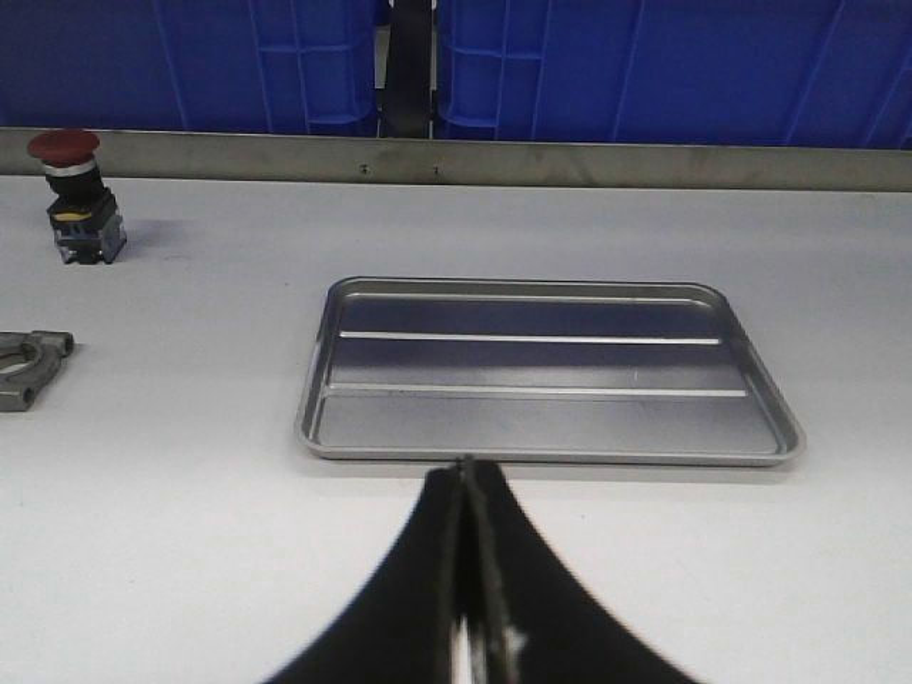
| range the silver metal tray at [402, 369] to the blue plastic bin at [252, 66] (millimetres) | 283 |
